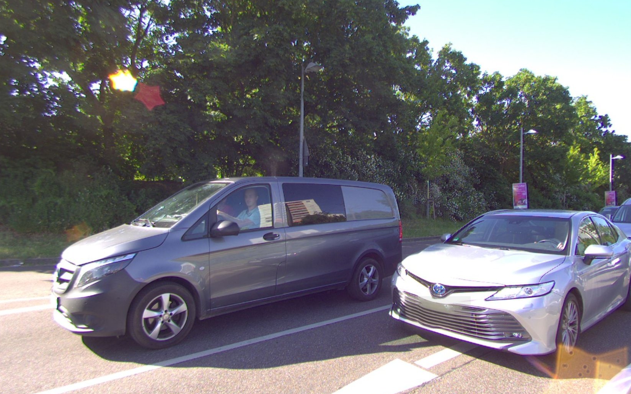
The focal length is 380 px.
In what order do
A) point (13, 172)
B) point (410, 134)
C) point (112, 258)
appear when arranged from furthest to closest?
point (410, 134) → point (13, 172) → point (112, 258)

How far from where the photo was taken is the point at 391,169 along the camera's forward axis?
22.8 m

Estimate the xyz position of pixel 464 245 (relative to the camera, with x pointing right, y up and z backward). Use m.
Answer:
(1.88, -0.59, -4.82)

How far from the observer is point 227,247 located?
4401mm

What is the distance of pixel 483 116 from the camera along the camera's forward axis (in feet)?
93.3

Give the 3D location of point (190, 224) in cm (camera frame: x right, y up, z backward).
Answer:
(-139, -29, -418)

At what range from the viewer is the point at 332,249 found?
543 centimetres

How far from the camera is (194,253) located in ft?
13.4

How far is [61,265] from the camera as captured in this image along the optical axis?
412 cm

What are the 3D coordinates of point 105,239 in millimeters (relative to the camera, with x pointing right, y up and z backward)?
(-2179, -425, -3886)

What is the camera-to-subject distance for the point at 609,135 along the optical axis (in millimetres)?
48368

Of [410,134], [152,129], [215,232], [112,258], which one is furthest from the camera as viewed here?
[410,134]

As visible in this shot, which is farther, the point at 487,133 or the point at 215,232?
the point at 487,133

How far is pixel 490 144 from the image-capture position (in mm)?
31127

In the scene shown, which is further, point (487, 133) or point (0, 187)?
point (487, 133)

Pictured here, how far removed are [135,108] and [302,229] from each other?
8.89 meters

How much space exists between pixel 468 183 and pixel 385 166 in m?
7.66

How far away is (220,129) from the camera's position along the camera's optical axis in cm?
1360

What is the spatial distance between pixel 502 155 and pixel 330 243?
30.2 meters

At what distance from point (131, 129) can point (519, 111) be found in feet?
84.1

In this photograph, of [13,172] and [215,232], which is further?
[13,172]

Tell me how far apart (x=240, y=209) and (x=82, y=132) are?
1149 centimetres

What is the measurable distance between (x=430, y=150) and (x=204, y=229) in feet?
66.1
